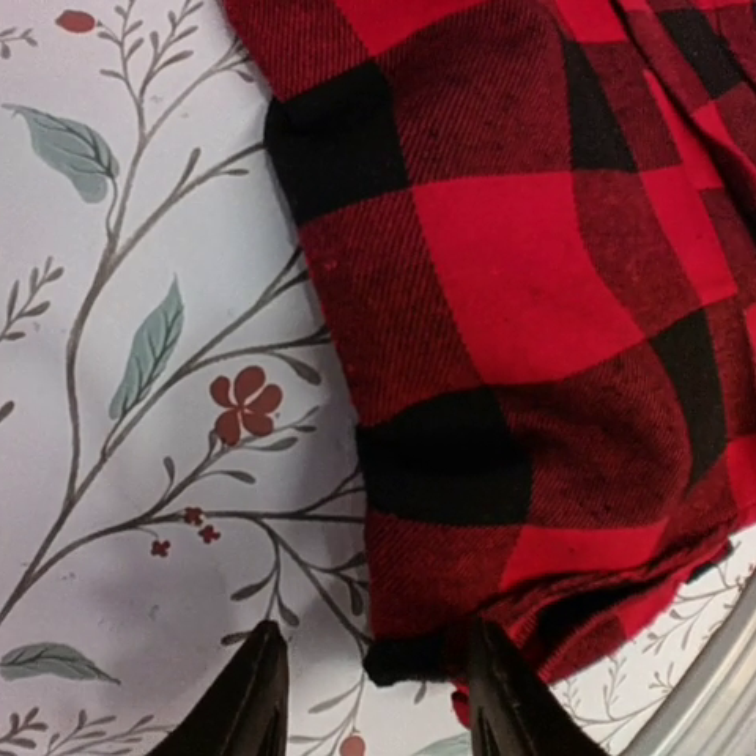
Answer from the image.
Input: Is the target, the flannel, left or right of where the fingers are?
Output: right
Input: How far does the hand have to reach forward to get level with the flannel? I need it in mm. Leave out the unit.
Output: 35
Input: In image space from the wrist cam, does the gripper go up or down toward the flannel?
Output: up
